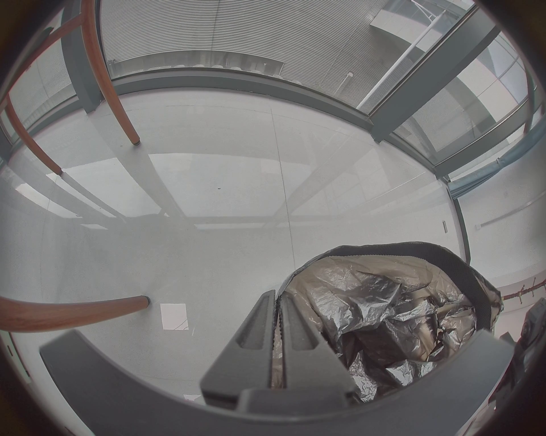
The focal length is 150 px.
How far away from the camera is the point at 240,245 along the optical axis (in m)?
0.32

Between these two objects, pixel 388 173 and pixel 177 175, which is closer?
pixel 177 175

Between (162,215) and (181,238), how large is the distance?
7.4cm

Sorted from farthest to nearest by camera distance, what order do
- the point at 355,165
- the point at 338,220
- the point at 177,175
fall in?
the point at 355,165, the point at 338,220, the point at 177,175

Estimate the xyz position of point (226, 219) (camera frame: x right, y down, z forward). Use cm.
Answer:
(-10.7, 0.4, 33.1)

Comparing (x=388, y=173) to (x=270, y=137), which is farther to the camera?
(x=388, y=173)

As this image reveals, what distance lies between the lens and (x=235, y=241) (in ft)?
1.06

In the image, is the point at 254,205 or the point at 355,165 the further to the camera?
the point at 355,165

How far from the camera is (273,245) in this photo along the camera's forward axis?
34.6 cm

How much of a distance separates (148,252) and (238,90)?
26.80 inches

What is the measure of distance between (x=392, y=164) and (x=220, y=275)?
40.35 inches

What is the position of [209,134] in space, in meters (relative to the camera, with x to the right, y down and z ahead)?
(-0.192, -0.253, 0.389)

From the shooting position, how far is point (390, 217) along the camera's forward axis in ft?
1.73

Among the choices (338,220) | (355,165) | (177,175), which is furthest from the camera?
(355,165)

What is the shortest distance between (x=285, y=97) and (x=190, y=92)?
411mm

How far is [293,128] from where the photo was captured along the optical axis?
506mm

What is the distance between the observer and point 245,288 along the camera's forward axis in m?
0.30

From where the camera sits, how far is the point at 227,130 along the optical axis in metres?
0.41

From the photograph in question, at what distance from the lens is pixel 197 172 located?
0.34 m

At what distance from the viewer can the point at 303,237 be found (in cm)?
37.5

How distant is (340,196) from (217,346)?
535 mm

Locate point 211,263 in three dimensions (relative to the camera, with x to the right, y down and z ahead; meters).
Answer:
(-0.130, 0.097, 0.293)

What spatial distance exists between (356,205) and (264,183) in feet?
1.09
